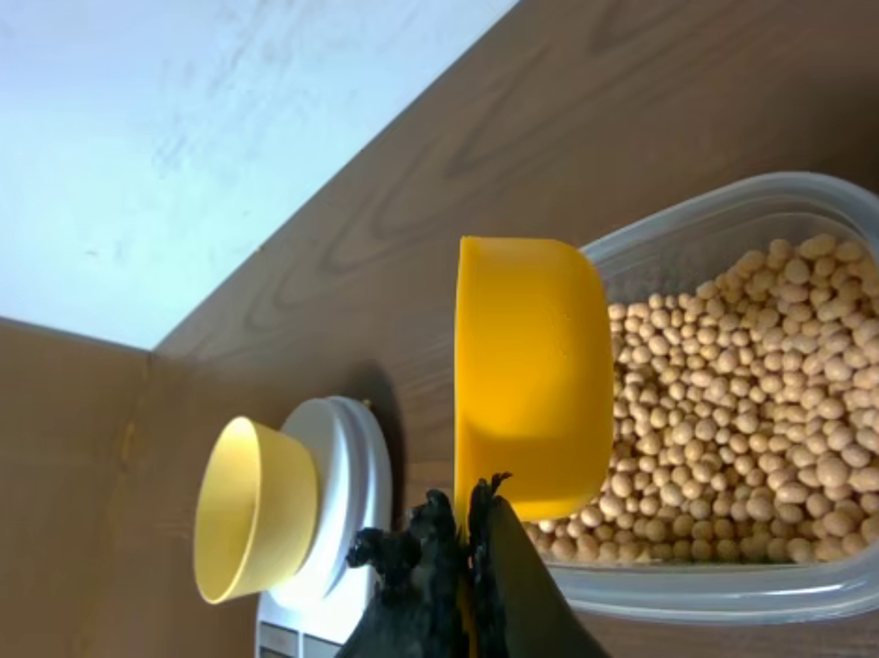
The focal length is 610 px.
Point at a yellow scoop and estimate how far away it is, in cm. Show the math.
Location: (532, 318)
Opposite edges: (533, 240), (533, 518)
Size in the image = 518 - 240 = 278 px
Physical size: about 5.5 cm
Distance from the camera = focal length * physical size / size in the image = 610 * 5.5 / 278 = 12.1 cm
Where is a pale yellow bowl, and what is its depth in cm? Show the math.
Location: (249, 569)
Opposite edges: (240, 595), (273, 430)
Size in the image = sqrt((273 - 240)^2 + (595 - 430)^2) = 168 px
Physical size: about 10.0 cm
Distance from the camera = focal length * physical size / size in the image = 610 * 10.0 / 168 = 36.3 cm
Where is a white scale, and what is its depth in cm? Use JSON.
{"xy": [311, 608], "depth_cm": 40.0}
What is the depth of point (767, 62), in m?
0.262
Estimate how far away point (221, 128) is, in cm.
57.4
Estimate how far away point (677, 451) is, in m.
0.197
